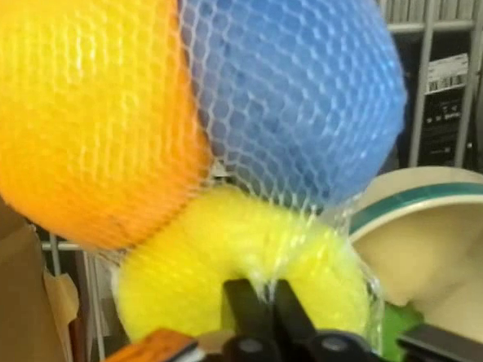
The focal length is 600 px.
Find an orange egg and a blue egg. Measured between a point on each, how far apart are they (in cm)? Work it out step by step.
Orange egg: at (80, 101), depth ~ 15.3 cm
Blue egg: at (298, 78), depth ~ 14.7 cm
Difference across the image ~ 5.4 cm
Depth difference = 15.3 - 14.7 = 0.6 cm
Straight-line distance = sqrt(difference across the image**2 + depth difference**2) = sqrt(5.4**2 + 0.6**2) = 5.4 cm
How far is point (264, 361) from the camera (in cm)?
12.1
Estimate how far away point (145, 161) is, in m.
0.16
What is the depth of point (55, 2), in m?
0.15
